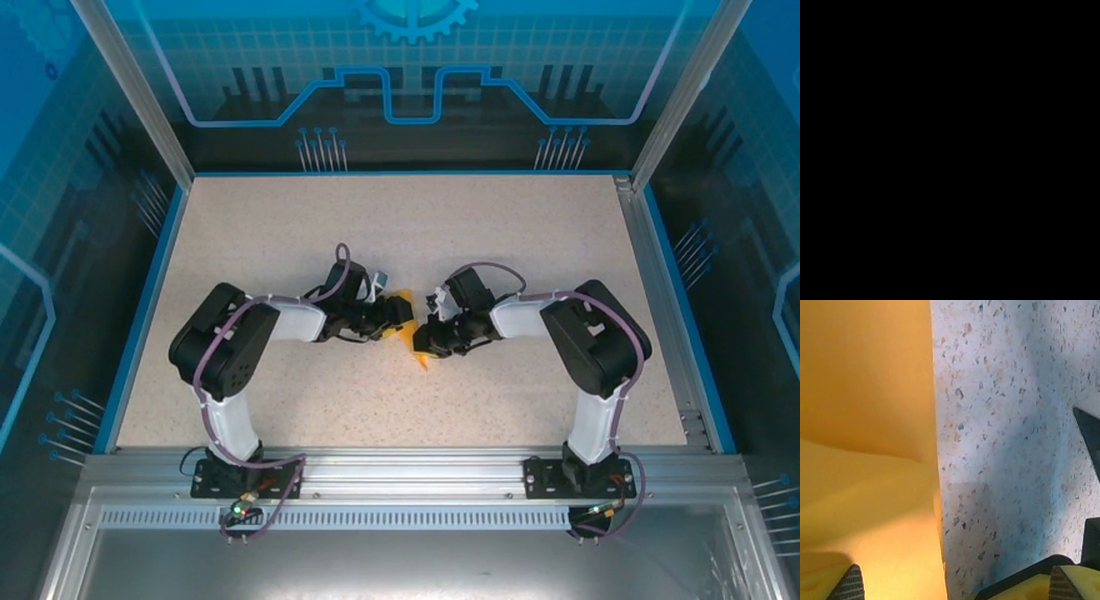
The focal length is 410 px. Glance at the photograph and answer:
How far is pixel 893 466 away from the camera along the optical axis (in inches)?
3.81

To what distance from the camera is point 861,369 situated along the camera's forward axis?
0.085 metres

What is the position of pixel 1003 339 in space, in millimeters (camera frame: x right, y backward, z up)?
(18, -136, 38)

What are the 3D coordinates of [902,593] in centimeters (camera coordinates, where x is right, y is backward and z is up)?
(-1.2, -10.7, -3.7)

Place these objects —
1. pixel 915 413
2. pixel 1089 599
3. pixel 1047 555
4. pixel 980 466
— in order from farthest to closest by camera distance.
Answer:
pixel 1047 555, pixel 980 466, pixel 915 413, pixel 1089 599

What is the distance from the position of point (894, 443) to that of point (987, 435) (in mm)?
51

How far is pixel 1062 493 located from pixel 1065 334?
3.20 inches

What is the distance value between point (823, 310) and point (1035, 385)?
0.340 feet

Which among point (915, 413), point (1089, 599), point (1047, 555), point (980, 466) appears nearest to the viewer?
point (1089, 599)

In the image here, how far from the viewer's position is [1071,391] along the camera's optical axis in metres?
0.192

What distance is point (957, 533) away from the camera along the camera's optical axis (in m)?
0.138

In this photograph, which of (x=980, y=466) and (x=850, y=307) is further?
(x=980, y=466)

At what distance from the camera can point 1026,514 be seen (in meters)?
0.179

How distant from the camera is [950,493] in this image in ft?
0.425

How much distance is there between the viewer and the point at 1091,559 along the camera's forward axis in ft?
0.521

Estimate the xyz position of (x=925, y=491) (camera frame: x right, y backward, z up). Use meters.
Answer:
(-0.006, -0.107, -0.011)

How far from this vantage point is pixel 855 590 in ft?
0.294

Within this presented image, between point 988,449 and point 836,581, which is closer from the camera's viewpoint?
point 836,581

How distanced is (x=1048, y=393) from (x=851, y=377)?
0.356 ft

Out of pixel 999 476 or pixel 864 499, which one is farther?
pixel 999 476

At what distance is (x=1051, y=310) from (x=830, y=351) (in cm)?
10.9

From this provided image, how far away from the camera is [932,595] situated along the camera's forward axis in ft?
0.379
